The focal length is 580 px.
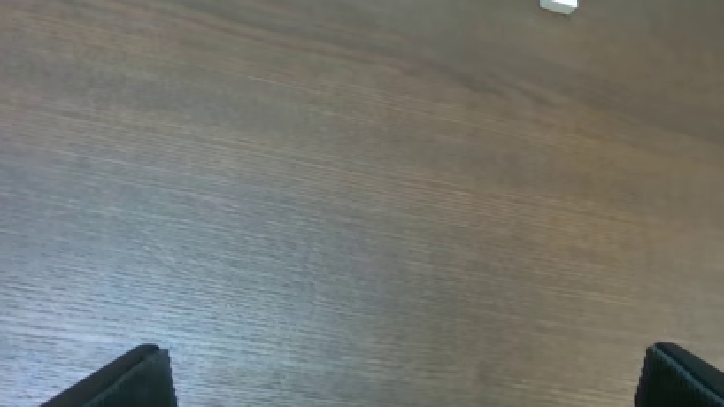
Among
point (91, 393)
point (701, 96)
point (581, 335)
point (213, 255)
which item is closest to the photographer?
point (91, 393)

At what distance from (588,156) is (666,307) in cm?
10.8

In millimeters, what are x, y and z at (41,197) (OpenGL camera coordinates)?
(-155, 3, -293)

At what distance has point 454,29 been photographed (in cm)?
39.1

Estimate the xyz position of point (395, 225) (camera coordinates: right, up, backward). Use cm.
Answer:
(2.0, -1.2, -33.2)

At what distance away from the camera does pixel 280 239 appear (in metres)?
0.31

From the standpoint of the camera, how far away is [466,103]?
0.37 m

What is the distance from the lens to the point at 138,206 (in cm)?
30.3

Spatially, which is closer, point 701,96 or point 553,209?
point 553,209

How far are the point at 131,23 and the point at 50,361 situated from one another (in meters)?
0.18

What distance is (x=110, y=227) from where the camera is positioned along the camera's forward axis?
29.6cm

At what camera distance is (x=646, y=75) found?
0.42 m

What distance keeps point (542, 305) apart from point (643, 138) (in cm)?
15.5

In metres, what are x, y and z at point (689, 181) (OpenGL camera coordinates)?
(0.234, 0.016, -0.396)

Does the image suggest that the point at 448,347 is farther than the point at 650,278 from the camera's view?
No

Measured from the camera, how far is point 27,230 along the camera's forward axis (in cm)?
28.7

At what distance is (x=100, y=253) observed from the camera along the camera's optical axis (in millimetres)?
291

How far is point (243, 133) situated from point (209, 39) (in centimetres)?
6.3

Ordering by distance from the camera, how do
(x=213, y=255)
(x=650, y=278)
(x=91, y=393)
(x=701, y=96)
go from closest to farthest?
(x=91, y=393) → (x=213, y=255) → (x=650, y=278) → (x=701, y=96)

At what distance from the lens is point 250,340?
0.29 meters

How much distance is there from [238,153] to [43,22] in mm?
127

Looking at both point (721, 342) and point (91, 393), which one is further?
point (721, 342)

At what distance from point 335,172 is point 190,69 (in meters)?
0.10
